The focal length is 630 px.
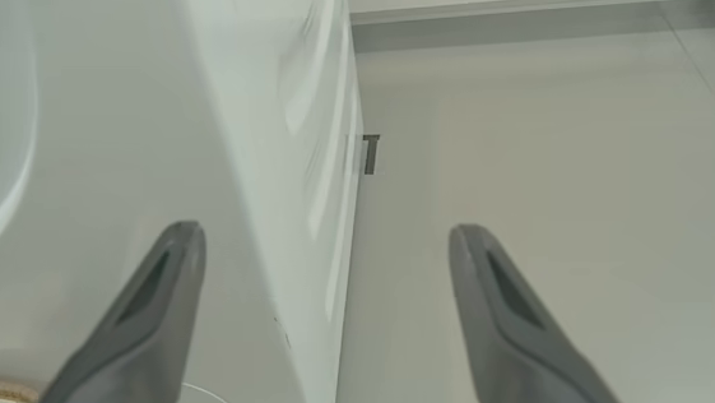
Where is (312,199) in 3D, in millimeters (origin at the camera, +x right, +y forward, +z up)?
(-37, 475, 1)

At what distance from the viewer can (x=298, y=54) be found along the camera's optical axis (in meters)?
0.433

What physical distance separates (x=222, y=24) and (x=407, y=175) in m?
0.558

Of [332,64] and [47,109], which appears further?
[332,64]

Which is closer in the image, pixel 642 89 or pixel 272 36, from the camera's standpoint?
pixel 272 36

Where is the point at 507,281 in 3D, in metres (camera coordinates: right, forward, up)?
(0.024, 0.105, -0.013)

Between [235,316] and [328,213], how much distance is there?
0.181m

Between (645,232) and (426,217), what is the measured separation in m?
0.236

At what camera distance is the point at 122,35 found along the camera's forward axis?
256mm

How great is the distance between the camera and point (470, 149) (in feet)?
2.804

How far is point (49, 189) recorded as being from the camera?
309mm

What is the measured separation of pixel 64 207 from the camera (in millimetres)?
316

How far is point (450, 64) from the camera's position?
1.055m

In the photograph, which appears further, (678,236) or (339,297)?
(678,236)

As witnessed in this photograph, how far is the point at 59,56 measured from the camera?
0.262 m

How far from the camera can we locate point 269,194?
1.183 ft

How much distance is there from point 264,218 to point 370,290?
1.125 feet

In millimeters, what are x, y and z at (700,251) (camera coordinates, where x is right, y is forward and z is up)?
(348, 668, -53)

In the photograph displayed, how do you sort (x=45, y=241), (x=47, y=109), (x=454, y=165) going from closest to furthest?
1. (x=47, y=109)
2. (x=45, y=241)
3. (x=454, y=165)

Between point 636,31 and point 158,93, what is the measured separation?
0.968 meters

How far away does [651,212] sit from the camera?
722 mm

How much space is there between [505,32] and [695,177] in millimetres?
466

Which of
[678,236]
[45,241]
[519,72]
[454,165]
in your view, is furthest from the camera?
[519,72]
